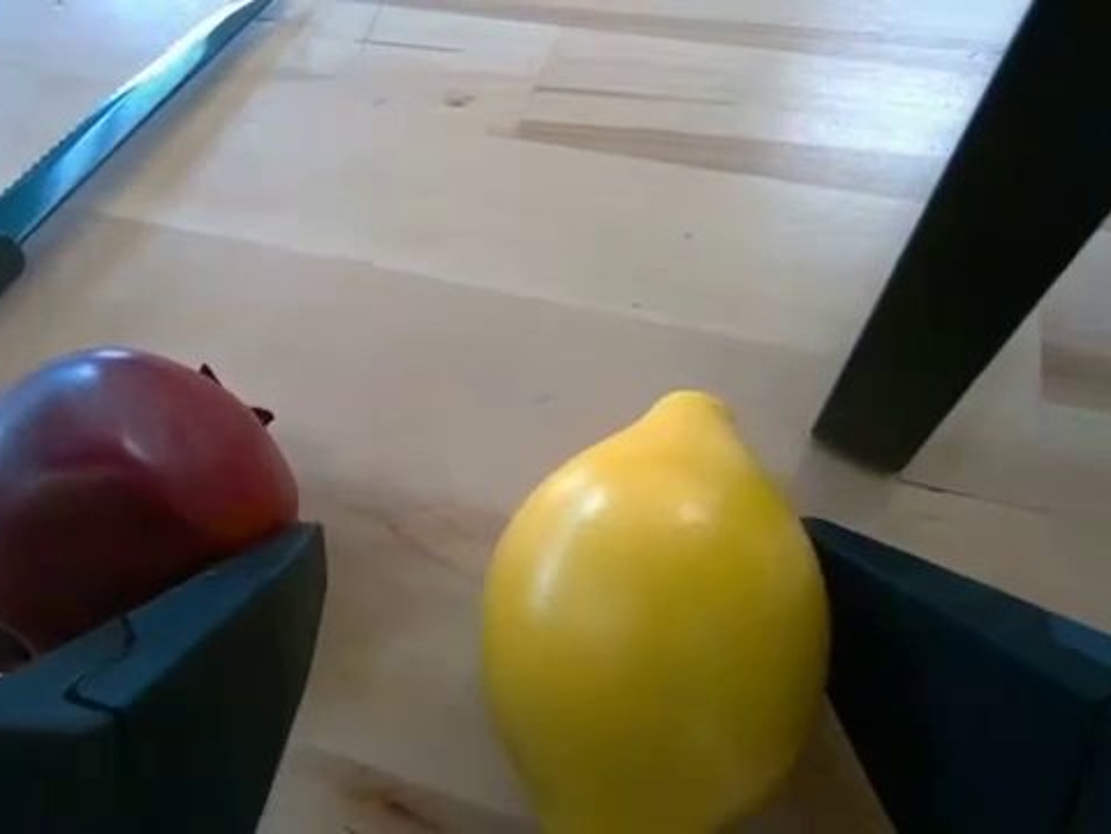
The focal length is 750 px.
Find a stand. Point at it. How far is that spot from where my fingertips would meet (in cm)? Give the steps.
Where the fingertips would meet: at (571, 545), depth ≈ 10.9 cm
Stand: at (1005, 209), depth ≈ 7.8 cm
Forward = object depth - fingertip depth = 7.8 - 10.9 = -3.1 cm
Right of the fingertips ≈ 4.2 cm
Down from the fingertips ≈ -4.0 cm
Distance = sqrt(forward^2 + right^2 + down^2) = sqrt((-3.1)^2 + 4.2^2 + (-4.0)^2) = 6.6 cm
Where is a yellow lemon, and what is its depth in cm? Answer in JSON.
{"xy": [656, 615], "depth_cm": 8.1}
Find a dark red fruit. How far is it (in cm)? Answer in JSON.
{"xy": [91, 522], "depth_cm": 8.9}
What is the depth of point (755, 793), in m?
0.085
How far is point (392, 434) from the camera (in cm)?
14.1
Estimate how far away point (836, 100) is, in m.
0.177
